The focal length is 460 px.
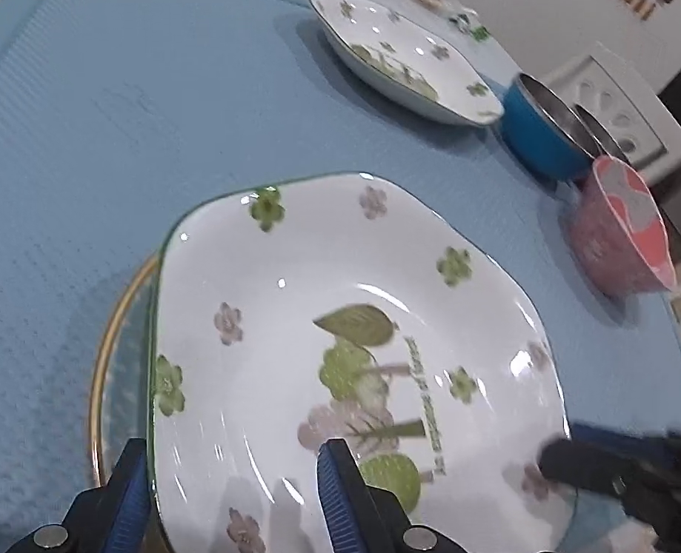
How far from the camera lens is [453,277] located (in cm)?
20.5

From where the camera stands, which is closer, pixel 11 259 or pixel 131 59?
pixel 11 259

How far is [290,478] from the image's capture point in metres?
0.139

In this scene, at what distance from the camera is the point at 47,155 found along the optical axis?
0.180m

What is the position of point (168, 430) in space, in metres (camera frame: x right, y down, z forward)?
(-0.046, 0.041, 0.111)

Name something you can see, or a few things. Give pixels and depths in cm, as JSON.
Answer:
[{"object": "blue mat", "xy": [4, 226], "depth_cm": 15.1}, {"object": "gold-rimmed plate", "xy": [122, 322], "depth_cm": 12.7}, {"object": "floral plate", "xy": [352, 359], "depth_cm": 17.7}]

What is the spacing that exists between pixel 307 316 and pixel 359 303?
0.086 ft

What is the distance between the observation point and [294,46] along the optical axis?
13.42 inches

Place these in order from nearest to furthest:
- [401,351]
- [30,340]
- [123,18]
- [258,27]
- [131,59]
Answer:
[30,340]
[401,351]
[131,59]
[123,18]
[258,27]

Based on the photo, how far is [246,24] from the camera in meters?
0.332

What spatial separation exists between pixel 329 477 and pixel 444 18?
797 mm

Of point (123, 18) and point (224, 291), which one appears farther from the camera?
point (123, 18)

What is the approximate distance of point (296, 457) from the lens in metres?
0.144

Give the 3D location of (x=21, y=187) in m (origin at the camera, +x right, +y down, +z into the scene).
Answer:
(-0.138, -0.045, 0.164)

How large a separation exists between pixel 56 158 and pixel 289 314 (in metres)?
0.135

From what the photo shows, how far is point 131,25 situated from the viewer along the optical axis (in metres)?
0.268

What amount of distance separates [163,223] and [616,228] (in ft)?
1.116

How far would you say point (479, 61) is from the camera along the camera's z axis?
61.6cm
